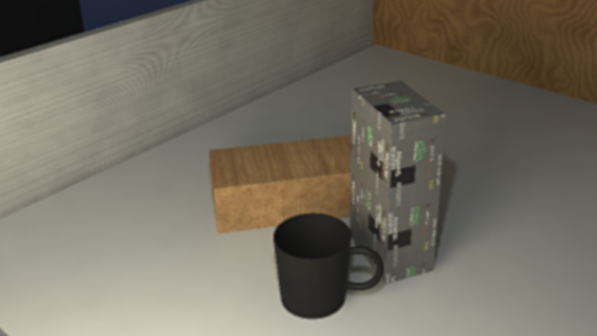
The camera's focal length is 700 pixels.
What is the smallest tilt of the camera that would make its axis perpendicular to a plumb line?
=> 30°
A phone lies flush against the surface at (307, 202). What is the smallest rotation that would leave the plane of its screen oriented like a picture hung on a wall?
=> 0°
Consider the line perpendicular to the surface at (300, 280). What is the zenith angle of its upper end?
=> 86°
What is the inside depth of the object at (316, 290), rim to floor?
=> 0.090 m
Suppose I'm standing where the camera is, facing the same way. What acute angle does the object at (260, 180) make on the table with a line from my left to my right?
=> 10°
